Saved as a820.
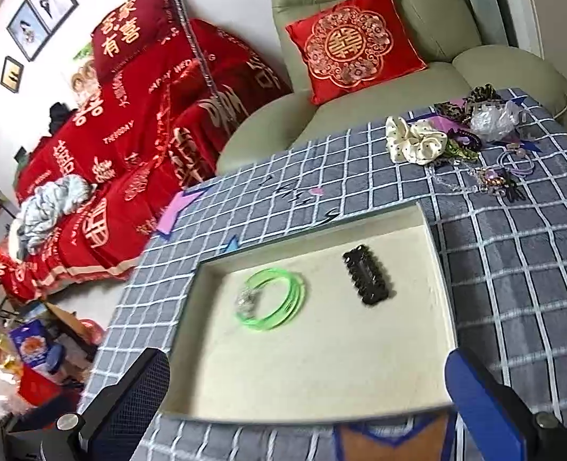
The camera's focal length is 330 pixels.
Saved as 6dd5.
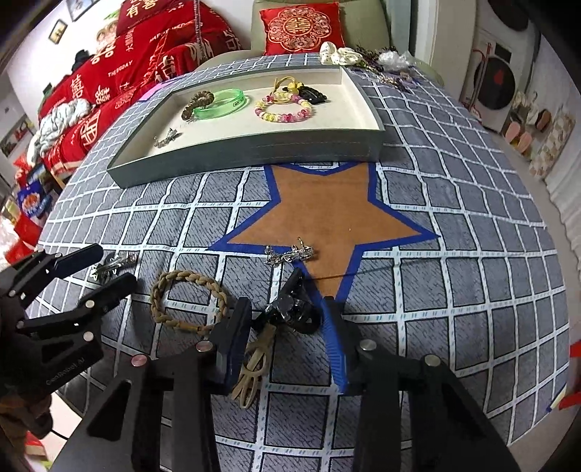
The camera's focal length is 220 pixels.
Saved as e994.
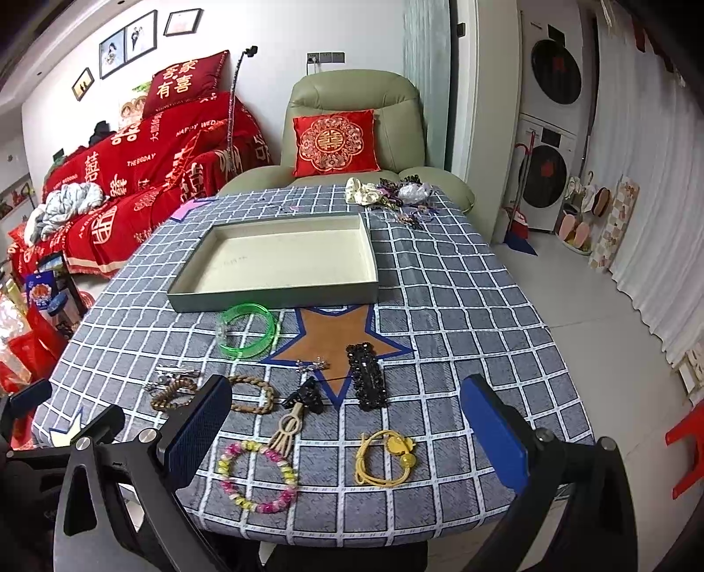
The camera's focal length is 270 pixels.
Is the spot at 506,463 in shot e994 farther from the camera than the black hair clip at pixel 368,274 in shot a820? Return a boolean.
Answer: False
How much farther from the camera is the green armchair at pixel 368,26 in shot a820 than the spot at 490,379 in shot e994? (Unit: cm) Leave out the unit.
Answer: 66.3
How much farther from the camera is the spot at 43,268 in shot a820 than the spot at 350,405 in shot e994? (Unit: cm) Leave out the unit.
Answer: 153.6
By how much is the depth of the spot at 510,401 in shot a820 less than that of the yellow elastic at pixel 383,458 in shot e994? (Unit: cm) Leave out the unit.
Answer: 14.2
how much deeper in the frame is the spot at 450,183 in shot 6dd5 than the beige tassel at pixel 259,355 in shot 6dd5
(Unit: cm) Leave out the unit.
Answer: 4.6
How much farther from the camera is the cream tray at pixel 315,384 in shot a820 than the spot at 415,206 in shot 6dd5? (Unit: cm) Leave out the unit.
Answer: 11.0
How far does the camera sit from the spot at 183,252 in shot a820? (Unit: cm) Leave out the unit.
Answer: 54.1
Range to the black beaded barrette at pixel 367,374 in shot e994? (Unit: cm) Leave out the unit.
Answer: 26.2
